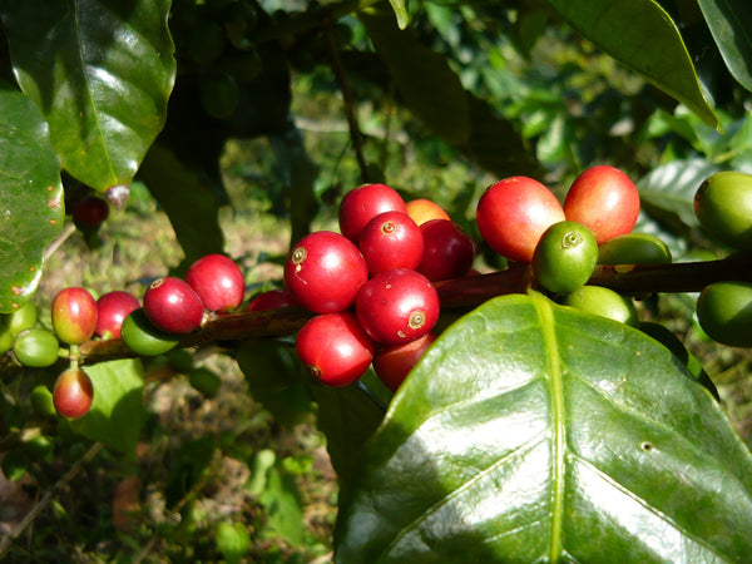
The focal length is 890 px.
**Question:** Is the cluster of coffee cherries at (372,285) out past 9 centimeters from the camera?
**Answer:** Yes

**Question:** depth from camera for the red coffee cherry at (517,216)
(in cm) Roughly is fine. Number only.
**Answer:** 15

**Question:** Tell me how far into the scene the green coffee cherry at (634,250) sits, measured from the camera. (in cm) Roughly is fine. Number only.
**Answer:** 15

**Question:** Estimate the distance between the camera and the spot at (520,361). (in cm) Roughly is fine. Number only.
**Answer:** 14

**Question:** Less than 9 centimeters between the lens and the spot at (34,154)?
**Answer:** No

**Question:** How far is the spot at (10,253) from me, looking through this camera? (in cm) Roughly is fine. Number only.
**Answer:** 16

